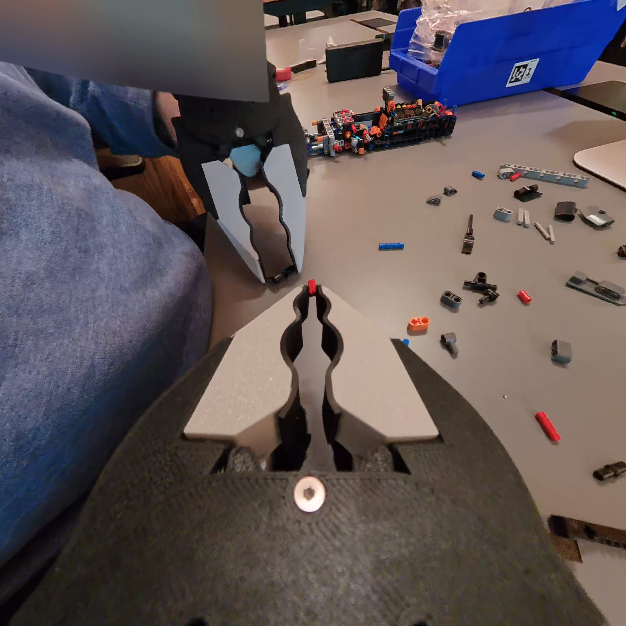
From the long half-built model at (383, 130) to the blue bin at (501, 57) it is 22.8 cm.
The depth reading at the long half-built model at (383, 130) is 38.4 cm.
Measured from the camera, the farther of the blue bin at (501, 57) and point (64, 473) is the blue bin at (501, 57).
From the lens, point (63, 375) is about 11.7 cm away.
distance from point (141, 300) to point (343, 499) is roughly 16.3 cm
